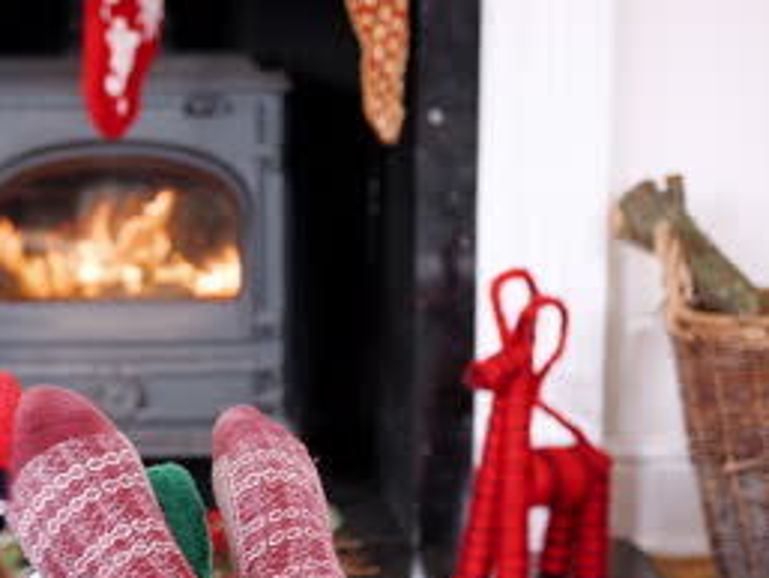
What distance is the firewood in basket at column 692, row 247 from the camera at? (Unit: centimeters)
249.9
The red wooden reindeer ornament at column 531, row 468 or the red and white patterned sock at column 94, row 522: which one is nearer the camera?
red and white patterned sock
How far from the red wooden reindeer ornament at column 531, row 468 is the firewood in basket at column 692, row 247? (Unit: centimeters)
33.3
